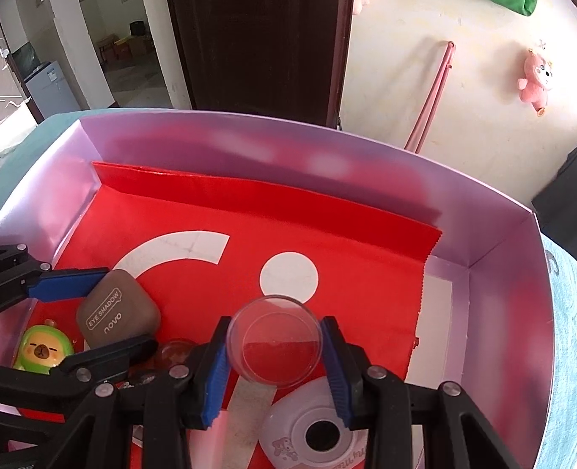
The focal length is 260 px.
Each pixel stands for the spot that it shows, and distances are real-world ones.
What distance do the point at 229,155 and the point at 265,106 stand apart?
2.971 feet

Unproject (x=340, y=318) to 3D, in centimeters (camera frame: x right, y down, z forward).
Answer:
(2.8, 4.3, 12.9)

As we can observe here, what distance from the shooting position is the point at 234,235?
0.509 feet

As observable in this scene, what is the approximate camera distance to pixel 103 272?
5.07 inches

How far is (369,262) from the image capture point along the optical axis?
14.2 cm

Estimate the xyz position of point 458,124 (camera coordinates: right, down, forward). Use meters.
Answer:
(0.711, -0.476, 0.847)

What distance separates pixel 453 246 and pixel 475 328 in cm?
5.3

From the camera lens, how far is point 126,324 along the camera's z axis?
10.9 centimetres

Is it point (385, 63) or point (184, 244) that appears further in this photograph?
point (385, 63)

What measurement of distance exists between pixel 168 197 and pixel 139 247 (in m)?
0.04

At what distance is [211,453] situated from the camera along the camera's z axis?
3.16 inches

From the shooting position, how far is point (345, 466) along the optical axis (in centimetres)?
7.2

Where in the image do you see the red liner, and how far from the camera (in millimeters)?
[318,227], 150 millimeters

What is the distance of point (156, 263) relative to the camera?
0.482 feet

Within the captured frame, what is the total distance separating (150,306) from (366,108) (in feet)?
3.75

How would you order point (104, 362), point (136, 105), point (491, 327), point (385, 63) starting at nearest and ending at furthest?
1. point (104, 362)
2. point (491, 327)
3. point (385, 63)
4. point (136, 105)

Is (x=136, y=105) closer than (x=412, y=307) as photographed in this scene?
No

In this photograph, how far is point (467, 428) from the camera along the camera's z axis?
0.05 metres

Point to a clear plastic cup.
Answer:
[276, 340]
